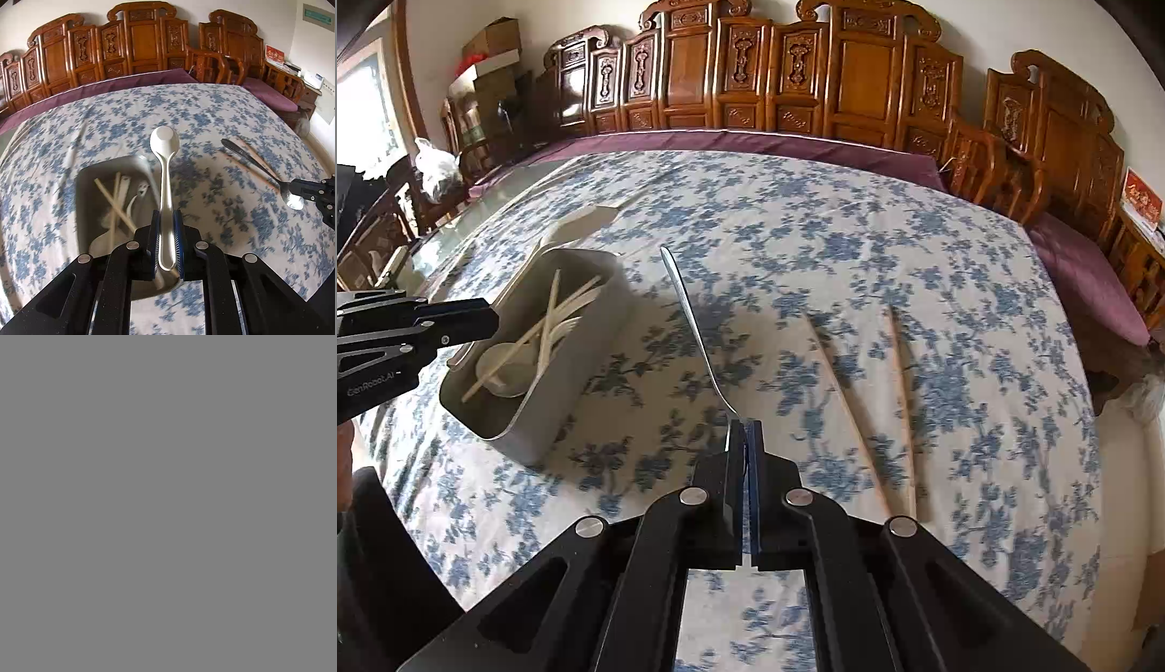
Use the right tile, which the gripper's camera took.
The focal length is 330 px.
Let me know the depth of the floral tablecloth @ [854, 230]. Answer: In camera coordinates, the floral tablecloth @ [854, 230] has a depth of 40.7 centimetres.
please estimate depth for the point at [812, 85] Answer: The depth of the point at [812, 85] is 93.9 centimetres.
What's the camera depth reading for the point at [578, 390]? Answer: The camera is separated from the point at [578, 390] by 25.3 centimetres.
